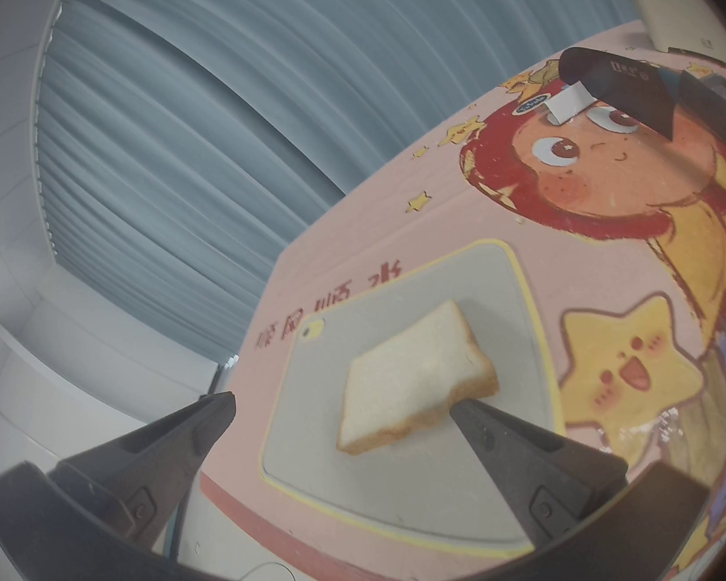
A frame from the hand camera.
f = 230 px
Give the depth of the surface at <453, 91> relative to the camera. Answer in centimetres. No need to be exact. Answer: It's 65 cm away.
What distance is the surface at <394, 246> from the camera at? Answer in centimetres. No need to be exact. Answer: Looks like 25 cm.
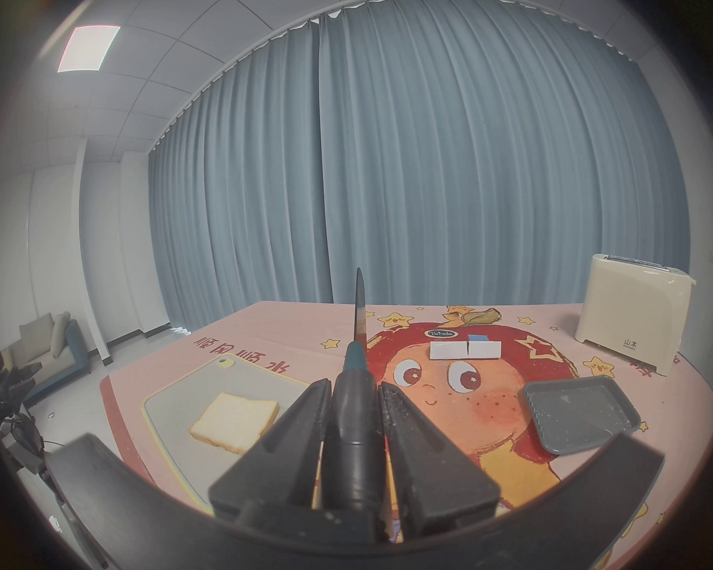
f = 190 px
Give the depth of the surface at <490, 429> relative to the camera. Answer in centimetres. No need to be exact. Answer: It's 15 cm away.
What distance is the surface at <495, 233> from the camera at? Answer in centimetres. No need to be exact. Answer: Looks like 81 cm.
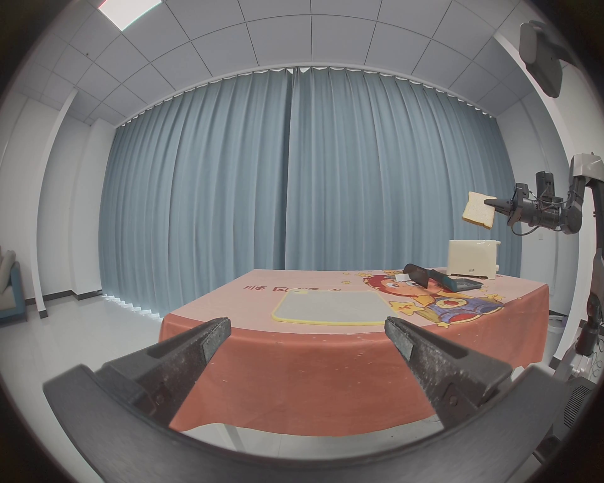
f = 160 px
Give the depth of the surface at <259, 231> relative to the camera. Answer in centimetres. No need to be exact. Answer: It's 131 cm away.
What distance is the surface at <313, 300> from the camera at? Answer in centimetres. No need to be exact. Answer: Looks like 39 cm.
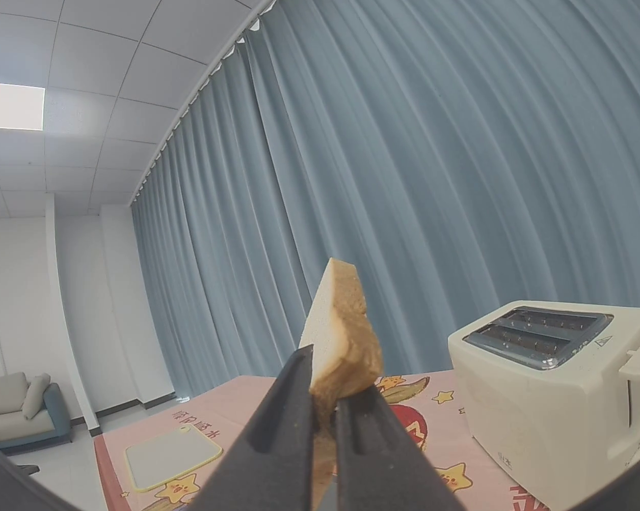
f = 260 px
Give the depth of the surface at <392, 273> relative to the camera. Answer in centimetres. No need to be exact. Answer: It's 110 cm away.
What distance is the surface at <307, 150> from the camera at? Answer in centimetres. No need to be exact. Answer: Looks like 127 cm.
